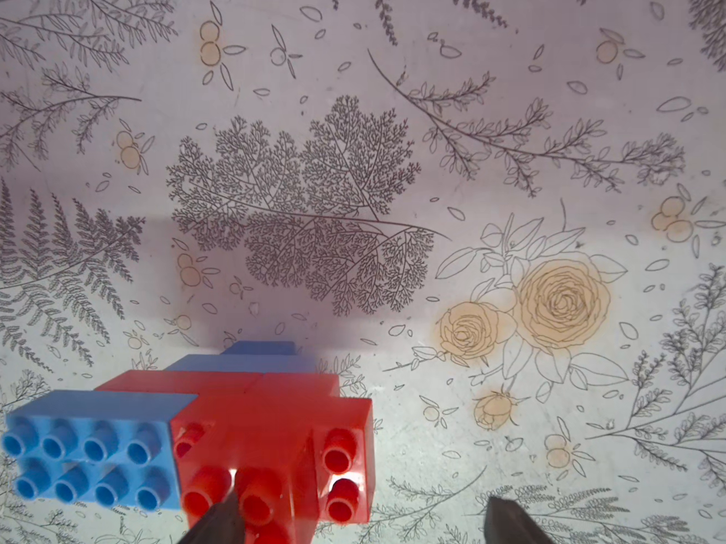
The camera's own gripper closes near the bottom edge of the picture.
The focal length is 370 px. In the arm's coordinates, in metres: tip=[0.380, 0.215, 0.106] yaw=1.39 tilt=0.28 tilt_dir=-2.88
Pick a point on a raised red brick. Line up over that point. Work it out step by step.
Raised red brick: pixel (279, 530)
Where the gripper would land: (394, 384)
Offset right in the picture ≈ -0.025 m
Offset up in the picture ≈ -0.001 m
Picture right, in the arm's axes = (cos(yaw), sin(yaw)) = (cos(1.39), sin(1.39)) = (0.180, 0.984)
Picture up, in the arm's axes = (-sin(yaw), cos(yaw)) = (-0.984, 0.180)
Move = offset right * picture right + offset up * picture up = -0.025 * (0.180, 0.984) + (-0.001) * (-0.984, 0.180) = (-0.004, -0.025) m
Goal = tip + move = (0.380, 0.215) + (-0.004, -0.025) = (0.376, 0.190) m
Distance to move = sqrt((-0.004)^2 + (-0.025)^2) = 0.025 m
Lined up to begin with (within 0.02 m)? 0.025 >= 0.02, so no
